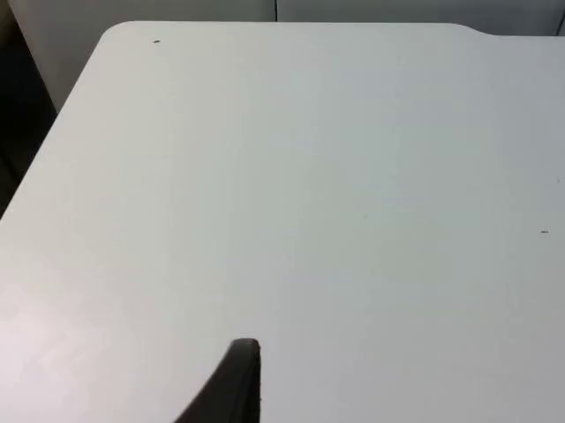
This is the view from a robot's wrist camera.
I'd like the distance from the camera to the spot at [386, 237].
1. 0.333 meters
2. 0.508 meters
2
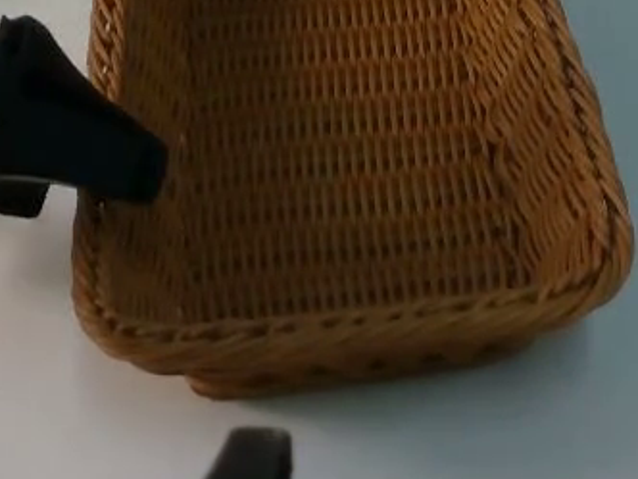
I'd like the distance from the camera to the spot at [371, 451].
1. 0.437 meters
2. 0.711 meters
1
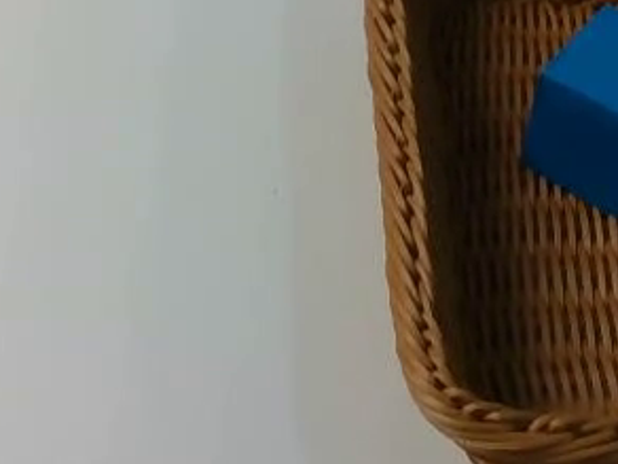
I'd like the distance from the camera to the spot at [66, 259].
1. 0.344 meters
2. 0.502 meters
2
